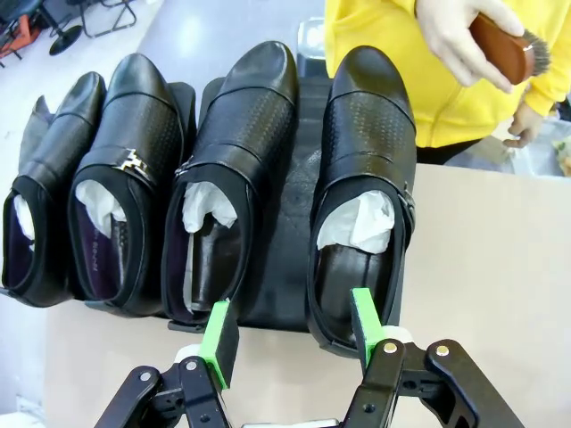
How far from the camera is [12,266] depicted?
0.828 feet

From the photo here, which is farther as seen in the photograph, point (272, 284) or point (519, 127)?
point (519, 127)

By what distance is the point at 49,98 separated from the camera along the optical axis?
70.02 inches

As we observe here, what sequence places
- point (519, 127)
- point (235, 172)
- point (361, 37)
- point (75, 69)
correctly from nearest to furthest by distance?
point (235, 172) → point (361, 37) → point (519, 127) → point (75, 69)

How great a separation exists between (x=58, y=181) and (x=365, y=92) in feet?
0.98

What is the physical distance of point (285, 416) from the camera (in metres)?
0.32

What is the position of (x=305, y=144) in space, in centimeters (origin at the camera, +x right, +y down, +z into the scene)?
(1.8, -7.3, 30.9)

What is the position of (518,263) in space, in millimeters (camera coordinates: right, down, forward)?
(308, 59, 351)

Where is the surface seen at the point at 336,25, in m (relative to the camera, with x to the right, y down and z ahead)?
(0.068, -0.265, 0.385)

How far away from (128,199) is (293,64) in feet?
0.64

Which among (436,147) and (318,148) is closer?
(318,148)

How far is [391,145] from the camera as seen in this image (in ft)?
0.74

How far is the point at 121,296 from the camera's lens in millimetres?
221

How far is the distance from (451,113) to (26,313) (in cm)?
201.4

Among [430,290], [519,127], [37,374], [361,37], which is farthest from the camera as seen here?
[37,374]

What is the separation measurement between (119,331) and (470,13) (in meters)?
0.53

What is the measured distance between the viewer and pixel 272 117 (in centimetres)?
26.3

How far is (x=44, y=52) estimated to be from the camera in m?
2.00

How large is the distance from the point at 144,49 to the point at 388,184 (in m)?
2.15

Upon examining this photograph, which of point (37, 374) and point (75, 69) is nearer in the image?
point (37, 374)

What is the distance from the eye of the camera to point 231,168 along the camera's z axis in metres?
0.22

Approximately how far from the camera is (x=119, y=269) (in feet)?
0.89

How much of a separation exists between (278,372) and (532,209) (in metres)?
0.41
